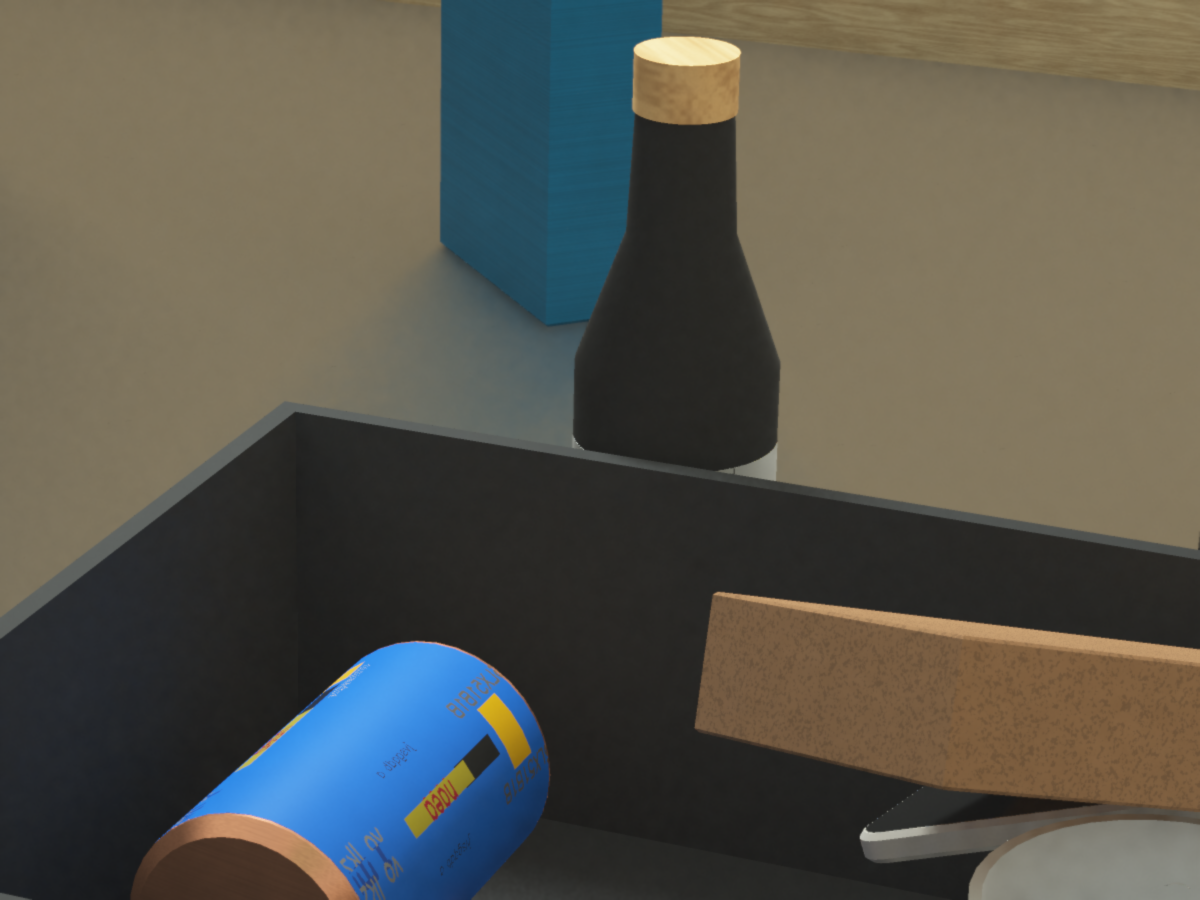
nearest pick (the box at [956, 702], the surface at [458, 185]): box at [956, 702]
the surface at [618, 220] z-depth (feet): 11.5
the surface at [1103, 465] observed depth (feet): 10.6
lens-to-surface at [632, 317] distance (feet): 3.4
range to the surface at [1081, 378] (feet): 11.3
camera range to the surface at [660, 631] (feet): 3.4
